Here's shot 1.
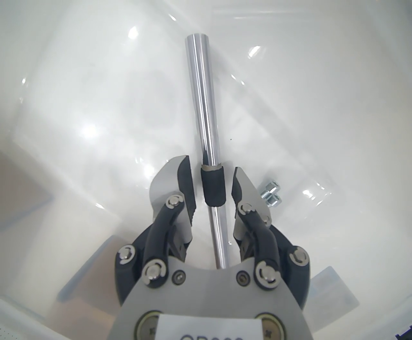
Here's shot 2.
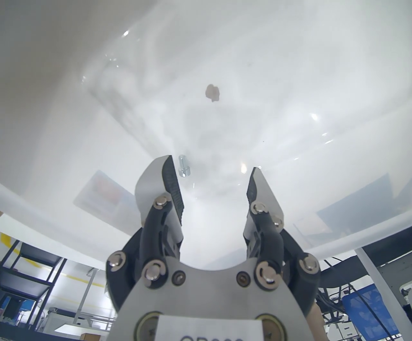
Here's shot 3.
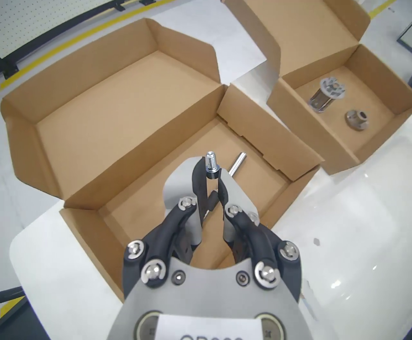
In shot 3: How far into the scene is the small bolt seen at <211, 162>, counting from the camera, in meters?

Estimated at 0.135 metres.

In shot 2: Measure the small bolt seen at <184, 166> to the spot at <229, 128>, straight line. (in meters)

My estimate is 0.063 metres.

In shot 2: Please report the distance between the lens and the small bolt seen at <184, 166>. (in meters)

Around 0.171 metres.

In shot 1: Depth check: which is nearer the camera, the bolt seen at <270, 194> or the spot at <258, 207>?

The spot at <258, 207>.

